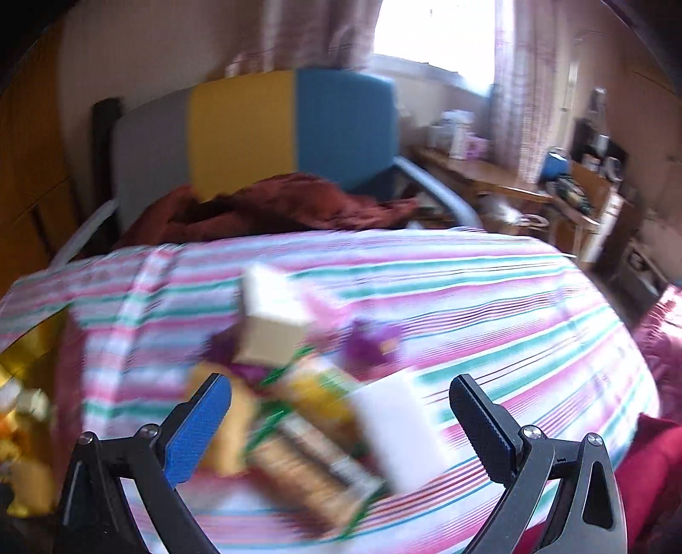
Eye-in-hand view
Q1. So how far is pixel 163,162 from pixel 308,372?
[A] 0.95 meters
[B] 1.60 meters
A1. [A] 0.95 meters

Q2. Check whether pixel 163,162 lies at a greater depth than pixel 292,190.
[A] Yes
[B] No
A2. [A] Yes

Q3. Is pixel 389,233 nearer the camera than pixel 355,111, or is it the reverse?
[A] pixel 389,233
[B] pixel 355,111
A3. [A] pixel 389,233

